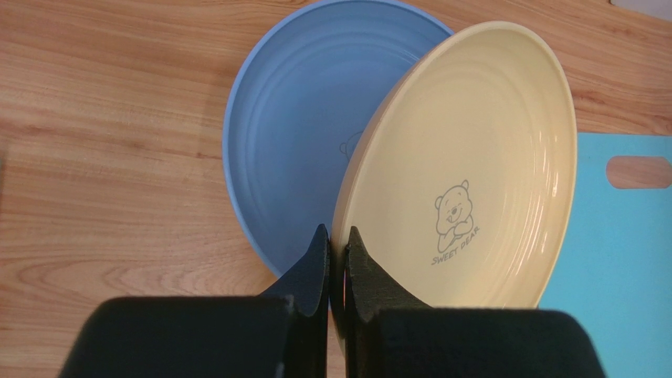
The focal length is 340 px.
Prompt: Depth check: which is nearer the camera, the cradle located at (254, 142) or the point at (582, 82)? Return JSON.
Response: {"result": null}

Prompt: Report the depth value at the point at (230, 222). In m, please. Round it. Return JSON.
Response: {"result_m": 0.22}

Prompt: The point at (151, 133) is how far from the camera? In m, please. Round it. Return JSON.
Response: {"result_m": 0.22}

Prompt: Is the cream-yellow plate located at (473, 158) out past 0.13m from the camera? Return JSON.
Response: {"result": true}

